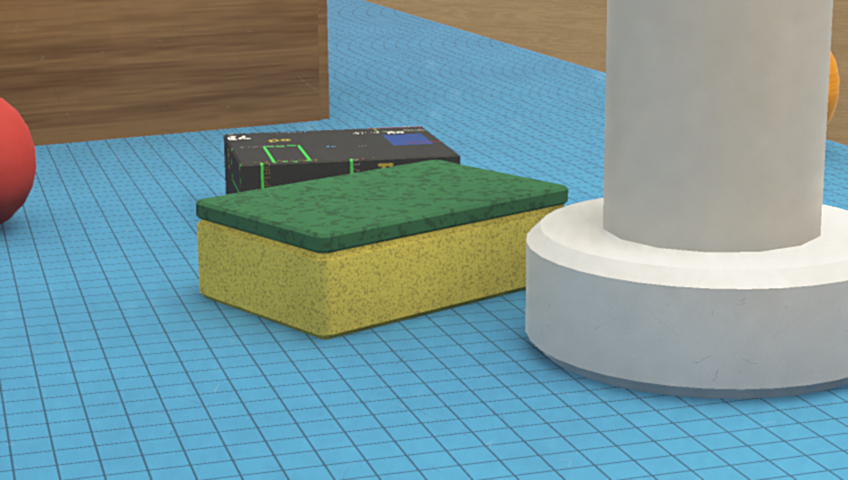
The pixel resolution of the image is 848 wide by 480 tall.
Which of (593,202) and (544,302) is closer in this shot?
(544,302)

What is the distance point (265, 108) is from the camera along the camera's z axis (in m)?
0.85

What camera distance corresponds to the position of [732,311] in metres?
0.40

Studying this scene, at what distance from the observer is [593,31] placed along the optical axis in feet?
13.60

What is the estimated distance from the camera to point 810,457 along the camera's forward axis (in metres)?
0.37

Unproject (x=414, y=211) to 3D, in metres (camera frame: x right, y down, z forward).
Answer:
(-0.003, -0.009, 0.486)

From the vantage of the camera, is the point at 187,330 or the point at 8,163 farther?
the point at 8,163

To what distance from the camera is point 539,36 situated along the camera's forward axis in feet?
13.85

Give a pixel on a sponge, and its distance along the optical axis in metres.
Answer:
[370, 245], 0.470 metres

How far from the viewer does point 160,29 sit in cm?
81.1

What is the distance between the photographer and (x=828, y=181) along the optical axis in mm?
690

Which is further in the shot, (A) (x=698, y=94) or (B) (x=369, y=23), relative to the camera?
(B) (x=369, y=23)

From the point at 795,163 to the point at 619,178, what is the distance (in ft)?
0.16

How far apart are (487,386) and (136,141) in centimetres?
42.4

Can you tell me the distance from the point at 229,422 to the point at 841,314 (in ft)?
0.53

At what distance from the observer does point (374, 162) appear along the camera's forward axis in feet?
1.97

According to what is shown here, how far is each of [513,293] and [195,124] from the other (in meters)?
0.36

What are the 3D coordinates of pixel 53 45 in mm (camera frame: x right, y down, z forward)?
(-186, -97, 787)
